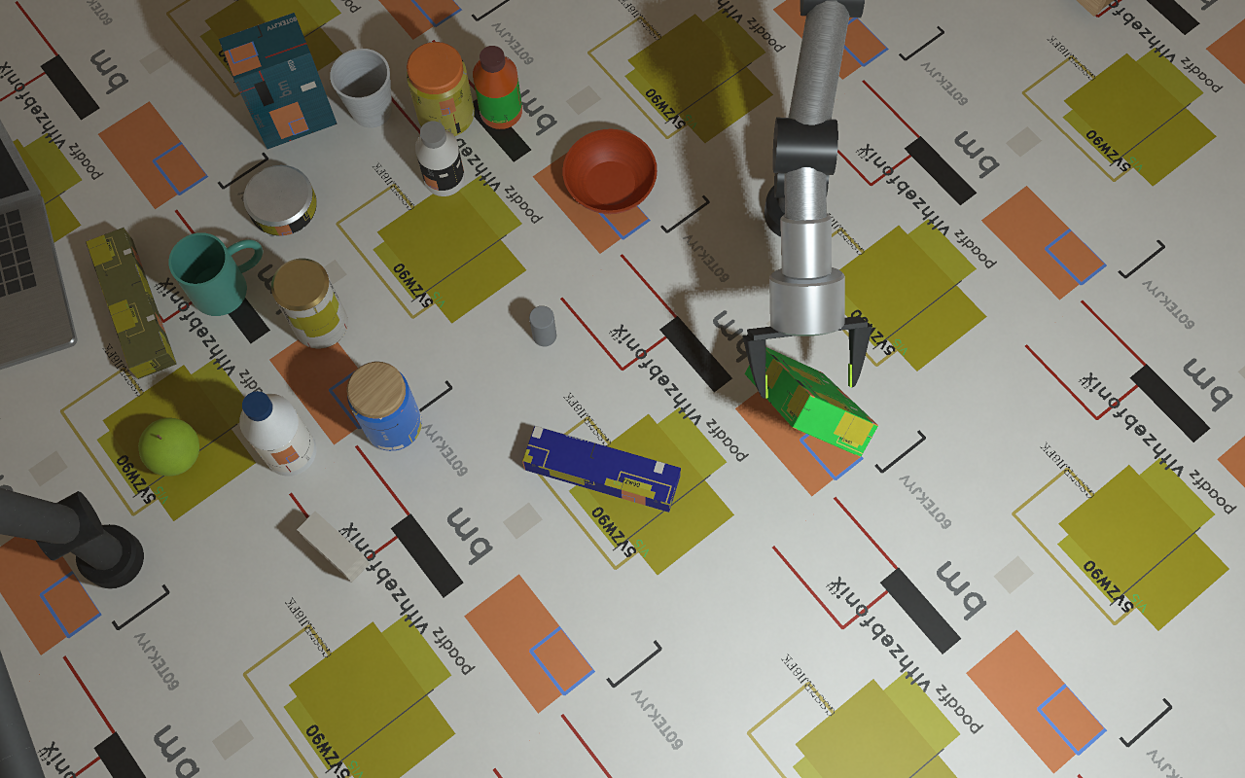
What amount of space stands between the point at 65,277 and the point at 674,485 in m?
0.799

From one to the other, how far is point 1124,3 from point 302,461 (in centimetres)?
121.2

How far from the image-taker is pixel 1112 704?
1.590m

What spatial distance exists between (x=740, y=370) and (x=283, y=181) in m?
0.610

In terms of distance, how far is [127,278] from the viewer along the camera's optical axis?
5.722ft

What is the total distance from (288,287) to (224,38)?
32.2 cm

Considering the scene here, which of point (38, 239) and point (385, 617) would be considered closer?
point (385, 617)

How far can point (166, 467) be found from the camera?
1650 mm

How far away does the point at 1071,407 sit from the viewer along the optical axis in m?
1.711

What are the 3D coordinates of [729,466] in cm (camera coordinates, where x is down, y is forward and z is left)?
(9.0, 169.1, -12.4)

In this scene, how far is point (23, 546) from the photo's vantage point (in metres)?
1.667

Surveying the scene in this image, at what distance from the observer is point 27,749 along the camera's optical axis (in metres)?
1.092

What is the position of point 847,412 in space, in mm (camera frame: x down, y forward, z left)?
(24, 1448, -225)

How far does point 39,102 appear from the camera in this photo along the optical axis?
6.146 ft

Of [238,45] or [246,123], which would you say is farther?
[246,123]

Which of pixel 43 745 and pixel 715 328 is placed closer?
pixel 43 745

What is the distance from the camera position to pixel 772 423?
1.708 meters
